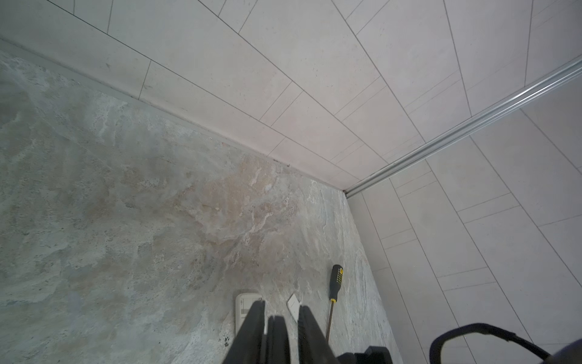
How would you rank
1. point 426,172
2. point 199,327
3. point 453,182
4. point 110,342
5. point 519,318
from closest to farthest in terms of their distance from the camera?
point 110,342, point 199,327, point 519,318, point 453,182, point 426,172

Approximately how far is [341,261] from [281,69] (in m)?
0.52

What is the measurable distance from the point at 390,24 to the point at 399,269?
698 millimetres

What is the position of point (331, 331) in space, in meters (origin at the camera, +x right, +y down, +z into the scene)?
(0.119, 0.300, 0.474)

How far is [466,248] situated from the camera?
0.63 metres

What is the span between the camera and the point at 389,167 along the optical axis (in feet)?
2.67

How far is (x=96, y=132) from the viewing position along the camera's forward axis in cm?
31.1

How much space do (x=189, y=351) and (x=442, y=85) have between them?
74.1 cm

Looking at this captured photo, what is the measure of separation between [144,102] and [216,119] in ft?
0.46

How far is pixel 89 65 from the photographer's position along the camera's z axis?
343 millimetres

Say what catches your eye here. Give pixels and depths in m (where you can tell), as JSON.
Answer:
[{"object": "white remote", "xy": [247, 304]}, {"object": "black-and-yellow screwdriver", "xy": [335, 282], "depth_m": 0.528}]

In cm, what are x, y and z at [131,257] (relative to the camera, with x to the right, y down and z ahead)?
(-20.1, 8.0, 27.3)

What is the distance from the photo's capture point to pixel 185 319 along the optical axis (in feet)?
0.94

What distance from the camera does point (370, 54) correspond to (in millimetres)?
417

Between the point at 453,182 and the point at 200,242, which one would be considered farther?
the point at 453,182

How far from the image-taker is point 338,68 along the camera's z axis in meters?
0.43

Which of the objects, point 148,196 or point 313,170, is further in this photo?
point 313,170

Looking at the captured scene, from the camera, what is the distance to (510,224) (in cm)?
57.1
